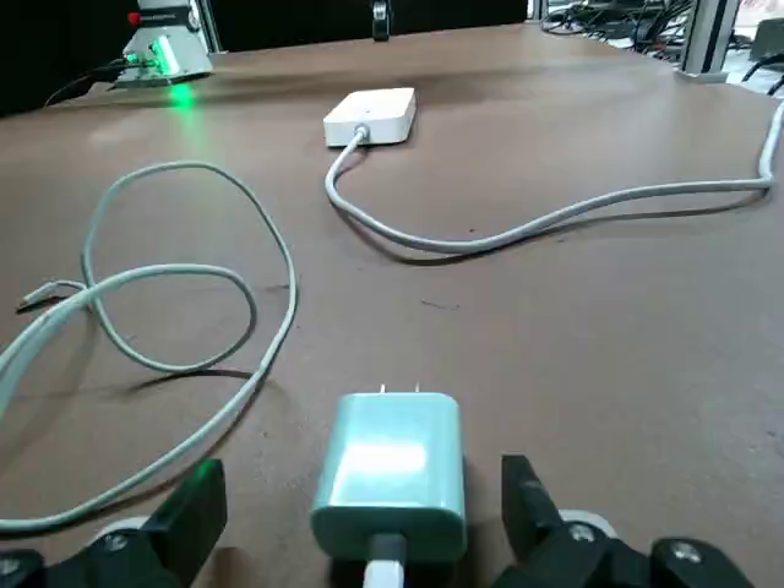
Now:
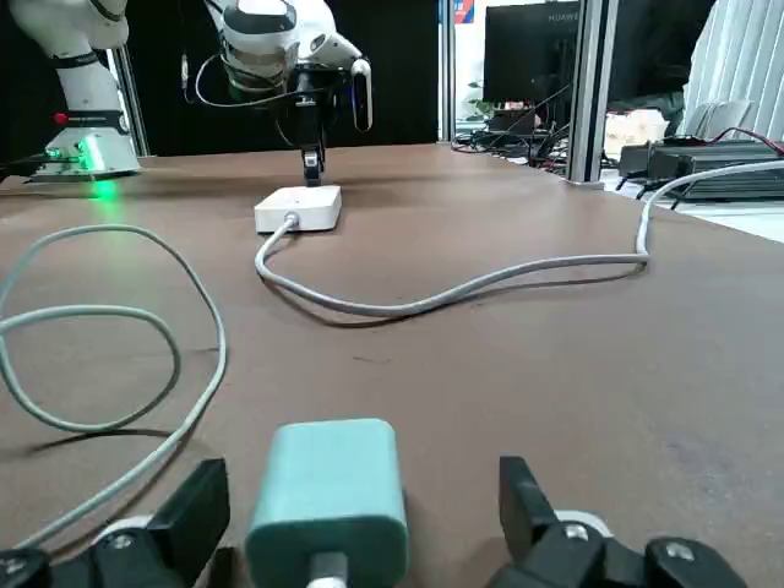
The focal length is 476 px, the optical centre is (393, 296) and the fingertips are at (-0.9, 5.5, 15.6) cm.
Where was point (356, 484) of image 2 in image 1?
[414, 470]
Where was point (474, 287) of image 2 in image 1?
[558, 219]
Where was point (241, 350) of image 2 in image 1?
[311, 289]
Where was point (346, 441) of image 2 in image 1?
[407, 419]
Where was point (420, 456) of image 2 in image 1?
[484, 420]
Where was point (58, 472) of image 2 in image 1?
[157, 410]
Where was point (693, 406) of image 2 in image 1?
out of view
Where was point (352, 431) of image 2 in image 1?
[414, 408]
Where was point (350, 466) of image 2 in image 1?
[410, 448]
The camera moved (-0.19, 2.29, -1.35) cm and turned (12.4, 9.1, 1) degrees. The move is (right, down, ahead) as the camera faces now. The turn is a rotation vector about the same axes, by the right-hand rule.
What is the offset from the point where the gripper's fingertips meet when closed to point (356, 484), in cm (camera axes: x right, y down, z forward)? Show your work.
Match in image 1: (414, 470)
Lens distortion: small
With the camera's turn undone = (414, 470) rotated by (-12.4, -9.1, -1) degrees = (340, 601)
Disparity in y = 601 - 484 = 117 px
Pixels from centre = 601 - 296 = 305 px
Depth = (focal length · move down - pixels from centre · move ahead) / disparity = (476 · 2.29 - 305 · (-1.35)) / 117 = (1090.04 - (-411.75)) / 117 = 1501.79 / 117 = 12.8 cm
Right of the camera = (x - centre x) · depth / focal length = (356 - 393) · 12.8 / 476 = -1.0 cm
Down from the camera = (y - centre y) · depth / focal length = (484 - 296) · 12.8 / 476 = 5.1 cm
From the fingertips = (right, down, depth) - fingertips = (-1.0, 5.1, 12.8) - (-0.9, 5.5, 15.6) = (-0.1, -0.4, -2.8) cm
Between the fingers? maybe
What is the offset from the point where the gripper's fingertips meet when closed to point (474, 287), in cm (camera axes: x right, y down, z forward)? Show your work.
Match in image 1: (558, 219)
Lens distortion: small
With the camera's turn undone = (558, 219) rotated by (-12.4, -9.1, -1) degrees = (475, 322)
Disparity in y = 322 - 287 = 35 px
Pixels from centre = 322 - 296 = 26 px
Depth = (focal length · move down - pixels from centre · move ahead) / disparity = (476 · 2.29 - 26 · (-1.35)) / 35 = (1090.04 - (-35.1)) / 35 = 1125.14 / 35 = 32.1 cm
Right of the camera = (x - centre x) · depth / focal length = (474 - 393) · 32.1 / 476 = 5.5 cm
Down from the camera = (y - centre y) · depth / focal length = (287 - 296) · 32.1 / 476 = -0.6 cm
From the fingertips = (right, down, depth) - fingertips = (5.5, -0.6, 32.1) - (-0.9, 5.5, 15.6) = (6.4, -6.1, 16.5) cm
Between the fingers? no
